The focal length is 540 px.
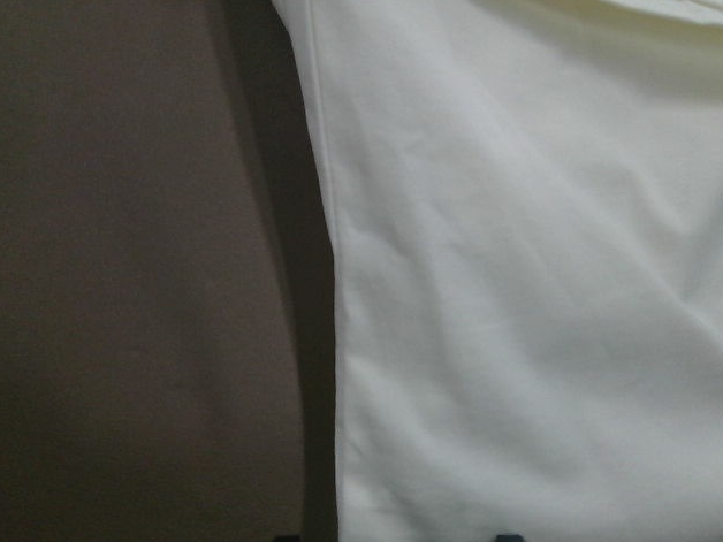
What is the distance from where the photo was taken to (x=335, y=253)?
17.3 centimetres

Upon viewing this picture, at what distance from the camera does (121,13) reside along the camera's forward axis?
0.177m

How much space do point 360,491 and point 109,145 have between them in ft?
0.430

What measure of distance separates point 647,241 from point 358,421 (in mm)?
132

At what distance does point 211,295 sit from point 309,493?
6.7cm

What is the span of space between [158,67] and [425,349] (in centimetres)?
12.7

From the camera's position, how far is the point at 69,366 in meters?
0.150

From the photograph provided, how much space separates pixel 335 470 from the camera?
16.4cm

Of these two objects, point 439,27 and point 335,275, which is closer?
point 335,275

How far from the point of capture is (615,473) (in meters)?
0.182

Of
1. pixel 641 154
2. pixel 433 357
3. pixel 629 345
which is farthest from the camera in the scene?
pixel 641 154

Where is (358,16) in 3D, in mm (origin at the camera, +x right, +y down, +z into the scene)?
(-1, -86, 181)

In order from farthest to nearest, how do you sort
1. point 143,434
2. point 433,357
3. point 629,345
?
point 629,345, point 433,357, point 143,434

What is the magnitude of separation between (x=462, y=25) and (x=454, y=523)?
176 millimetres

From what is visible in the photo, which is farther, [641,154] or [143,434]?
[641,154]

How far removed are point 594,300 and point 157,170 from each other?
15.4cm

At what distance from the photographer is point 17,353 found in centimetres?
14.7

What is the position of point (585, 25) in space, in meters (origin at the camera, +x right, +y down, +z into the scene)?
(0.092, -0.101, 0.220)

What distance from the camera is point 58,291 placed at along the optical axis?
15.3 centimetres

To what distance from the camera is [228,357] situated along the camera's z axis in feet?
0.530

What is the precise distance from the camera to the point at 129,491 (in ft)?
0.483

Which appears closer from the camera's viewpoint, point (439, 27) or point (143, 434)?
point (143, 434)

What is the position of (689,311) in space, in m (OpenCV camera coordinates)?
(0.123, 0.015, 0.200)
